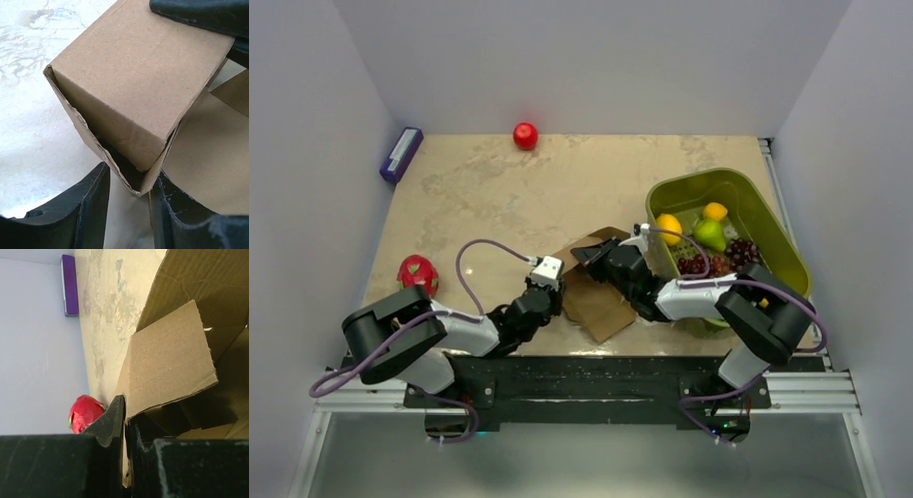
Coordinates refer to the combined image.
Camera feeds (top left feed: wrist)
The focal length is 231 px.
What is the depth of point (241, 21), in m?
0.077
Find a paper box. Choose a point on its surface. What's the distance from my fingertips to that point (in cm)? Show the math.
Where the fingertips would meet: pixel (130, 169), depth ≈ 14.8 cm
Paper box: pixel (139, 70), depth ≈ 9.5 cm
Forward = object depth - fingertip depth = 9.5 - 14.8 = -5.3 cm
Right of the fingertips ≈ 0.7 cm
Down from the fingertips ≈ -4.9 cm
Straight-line distance = √(forward² + right² + down²) = √((-5.3)² + 0.7² + (-4.9)²) = 7.3 cm
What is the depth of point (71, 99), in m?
0.108
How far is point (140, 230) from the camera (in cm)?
16.6
